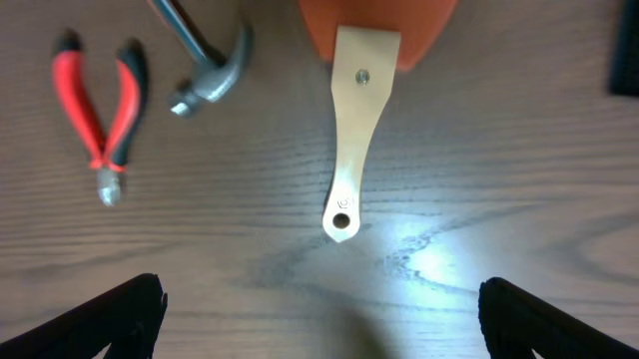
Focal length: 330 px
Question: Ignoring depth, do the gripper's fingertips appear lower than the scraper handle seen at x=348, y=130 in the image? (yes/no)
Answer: yes

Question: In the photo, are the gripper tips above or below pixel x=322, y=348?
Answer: above

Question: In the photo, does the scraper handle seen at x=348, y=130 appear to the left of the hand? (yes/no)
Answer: no

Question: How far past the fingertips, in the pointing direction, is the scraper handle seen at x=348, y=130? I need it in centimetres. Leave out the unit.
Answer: 11.1

